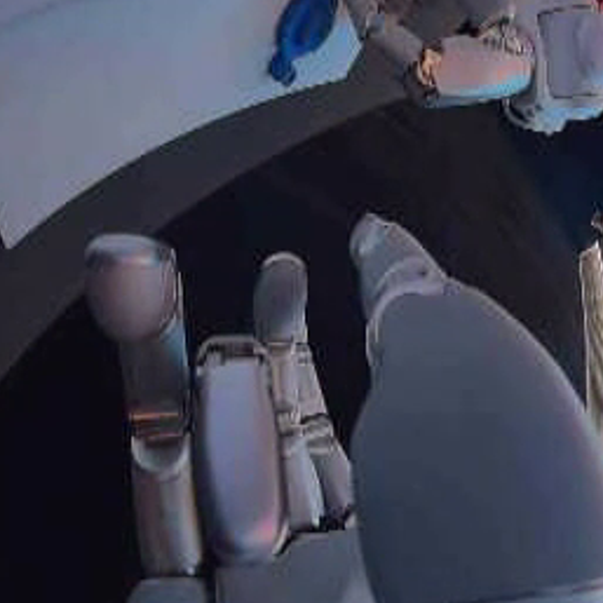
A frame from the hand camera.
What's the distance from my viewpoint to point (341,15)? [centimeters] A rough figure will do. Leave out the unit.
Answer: 27
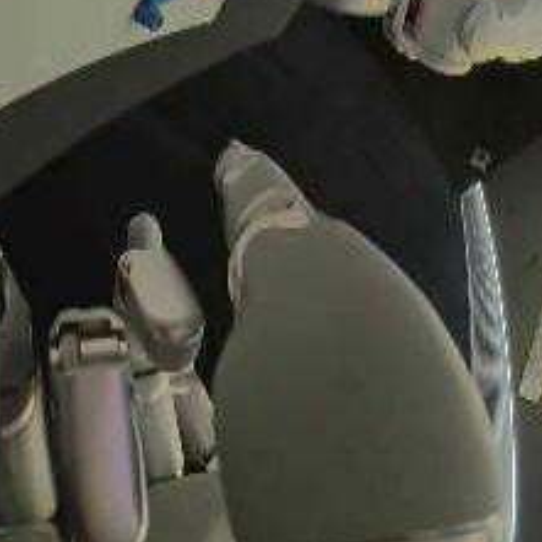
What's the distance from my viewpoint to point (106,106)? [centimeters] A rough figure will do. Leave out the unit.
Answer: 32
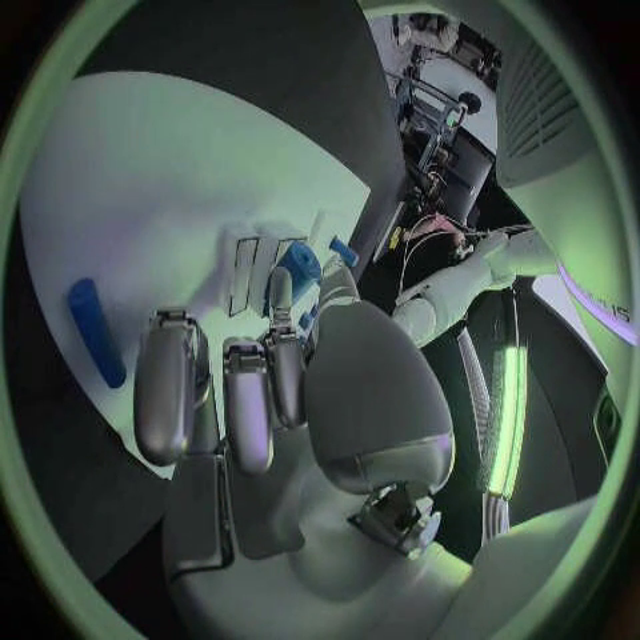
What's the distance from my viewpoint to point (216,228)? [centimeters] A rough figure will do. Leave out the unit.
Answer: 10
